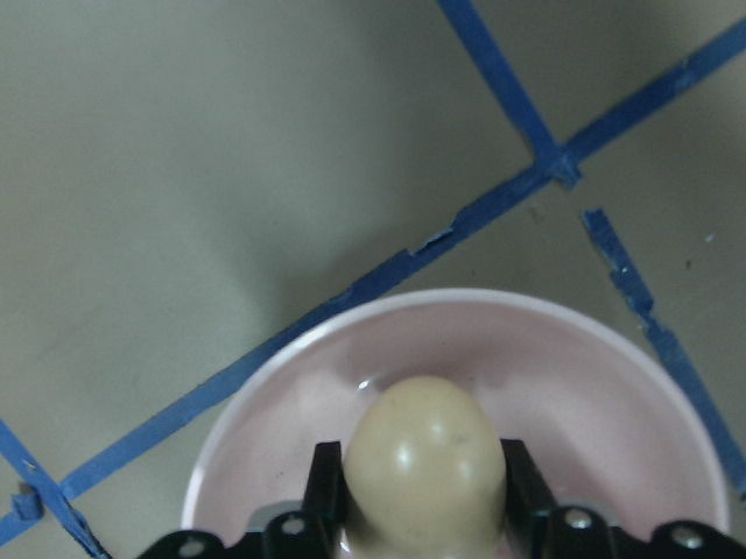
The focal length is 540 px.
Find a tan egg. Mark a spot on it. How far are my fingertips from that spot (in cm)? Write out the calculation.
Where the fingertips would meet: pixel (418, 475), depth ≈ 16.0 cm
Tan egg: pixel (423, 459), depth ≈ 13.0 cm
Forward = object depth − fingertip depth = 13.0 − 16.0 = -3.0 cm
Right of the fingertips ≈ -0.1 cm
Down from the fingertips ≈ -1.5 cm
Total distance = √(forward² + right² + down²) = √((-3.0)² + (-0.1)² + (-1.5)²) = 3.4 cm
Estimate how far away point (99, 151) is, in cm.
19.5
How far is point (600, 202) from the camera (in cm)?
20.0
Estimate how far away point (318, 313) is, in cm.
20.6
